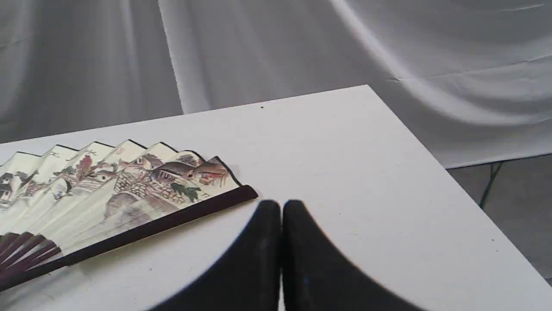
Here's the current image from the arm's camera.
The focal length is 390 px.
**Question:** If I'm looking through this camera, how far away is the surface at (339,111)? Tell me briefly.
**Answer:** 23.8 in or so.

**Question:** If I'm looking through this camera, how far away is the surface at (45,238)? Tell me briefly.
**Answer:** 16.0 in or so.

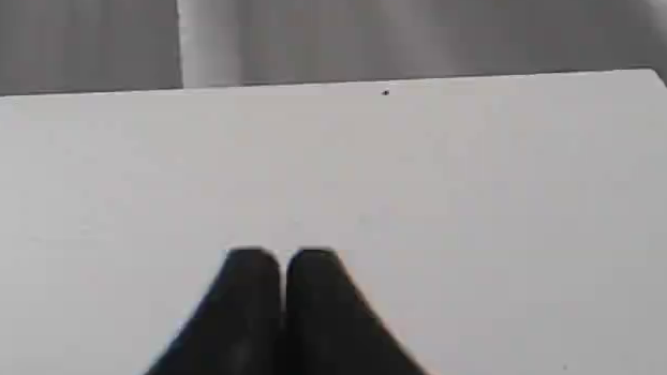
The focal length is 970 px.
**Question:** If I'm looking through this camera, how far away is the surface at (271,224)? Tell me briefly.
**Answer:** 21.1 in or so.

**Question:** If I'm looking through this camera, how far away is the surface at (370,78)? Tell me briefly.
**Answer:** 53.2 in or so.

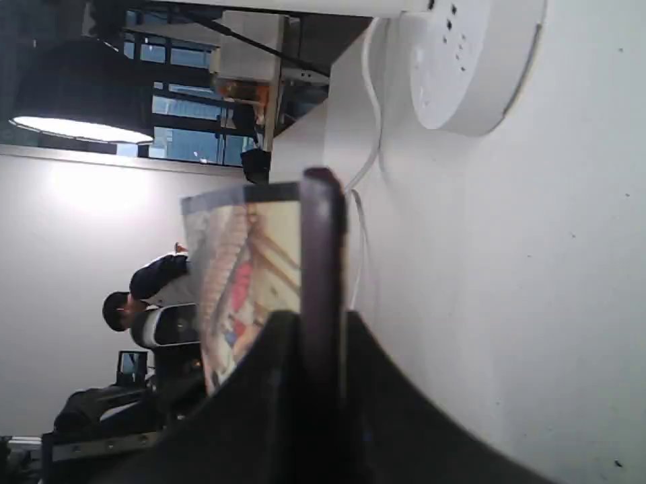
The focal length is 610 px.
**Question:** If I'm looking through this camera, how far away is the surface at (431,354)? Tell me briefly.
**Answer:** 18.6 in or so.

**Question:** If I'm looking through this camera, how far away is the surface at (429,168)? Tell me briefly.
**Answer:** 19.8 in or so.

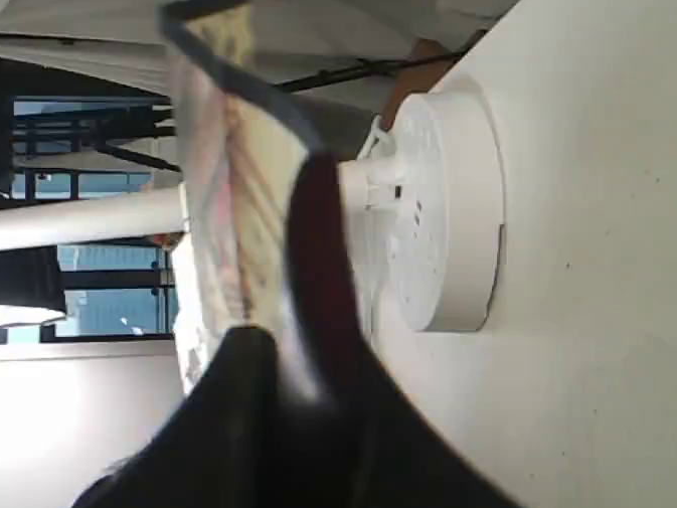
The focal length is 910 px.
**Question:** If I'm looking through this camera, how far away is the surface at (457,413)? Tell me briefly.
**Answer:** 23.3 in or so.

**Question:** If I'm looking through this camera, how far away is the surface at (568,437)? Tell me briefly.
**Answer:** 16.9 in or so.

